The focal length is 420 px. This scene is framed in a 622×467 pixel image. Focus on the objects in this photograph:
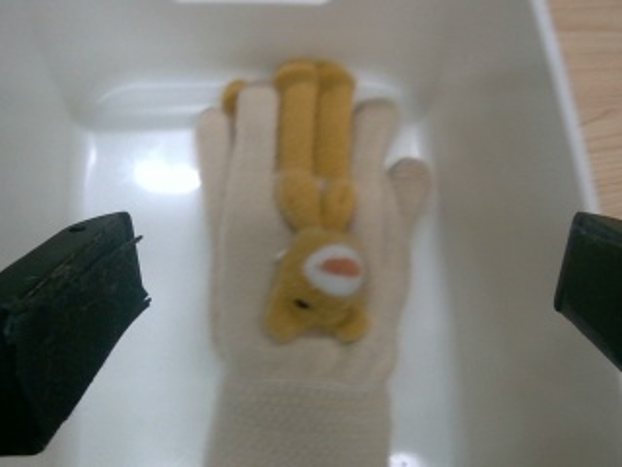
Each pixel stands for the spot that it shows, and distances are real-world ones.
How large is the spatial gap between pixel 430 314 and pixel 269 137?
0.117m

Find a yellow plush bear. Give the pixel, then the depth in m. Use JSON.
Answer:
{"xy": [311, 292], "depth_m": 0.148}

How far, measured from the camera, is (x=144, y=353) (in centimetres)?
19.2

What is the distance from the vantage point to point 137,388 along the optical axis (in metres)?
0.188

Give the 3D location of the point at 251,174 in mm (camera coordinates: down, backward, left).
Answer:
(-25, -181, 25)

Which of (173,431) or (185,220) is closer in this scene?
(173,431)

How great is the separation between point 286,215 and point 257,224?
0.013 meters

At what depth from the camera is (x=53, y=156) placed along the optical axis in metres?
0.192

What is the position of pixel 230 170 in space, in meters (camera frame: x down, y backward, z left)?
(-0.028, -0.187, 0.036)

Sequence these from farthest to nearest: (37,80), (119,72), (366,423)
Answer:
(119,72) > (37,80) > (366,423)

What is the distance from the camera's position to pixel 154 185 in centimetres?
21.0

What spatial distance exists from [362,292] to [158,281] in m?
0.099

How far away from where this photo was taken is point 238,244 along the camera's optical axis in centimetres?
17.0

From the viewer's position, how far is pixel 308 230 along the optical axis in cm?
16.7

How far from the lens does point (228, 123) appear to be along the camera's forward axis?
205 millimetres

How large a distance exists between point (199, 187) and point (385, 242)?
9.6cm

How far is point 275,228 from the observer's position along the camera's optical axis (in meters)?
0.173

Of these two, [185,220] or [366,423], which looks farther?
[185,220]
